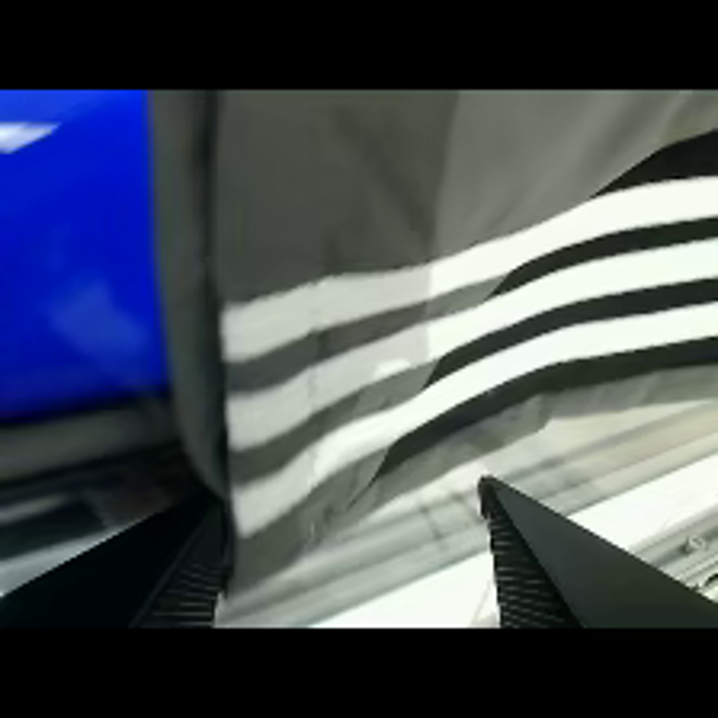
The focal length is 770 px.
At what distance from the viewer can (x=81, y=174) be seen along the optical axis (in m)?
0.125

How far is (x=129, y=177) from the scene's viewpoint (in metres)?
0.129

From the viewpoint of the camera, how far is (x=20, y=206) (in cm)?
12.3

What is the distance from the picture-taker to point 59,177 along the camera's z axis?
12.4 centimetres

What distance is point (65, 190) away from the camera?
0.125 meters

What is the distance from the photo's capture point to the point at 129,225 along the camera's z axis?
0.134 m

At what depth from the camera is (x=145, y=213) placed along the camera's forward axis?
0.135 metres

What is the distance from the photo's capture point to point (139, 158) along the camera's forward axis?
0.421 feet

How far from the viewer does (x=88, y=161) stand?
125 millimetres
